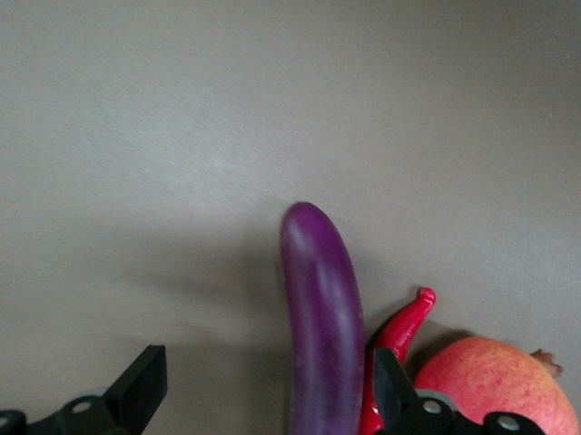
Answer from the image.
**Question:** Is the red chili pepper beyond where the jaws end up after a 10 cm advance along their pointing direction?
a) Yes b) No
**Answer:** b) No

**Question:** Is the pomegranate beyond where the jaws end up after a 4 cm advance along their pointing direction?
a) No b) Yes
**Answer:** a) No

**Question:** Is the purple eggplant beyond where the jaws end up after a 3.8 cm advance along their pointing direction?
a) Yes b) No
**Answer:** b) No

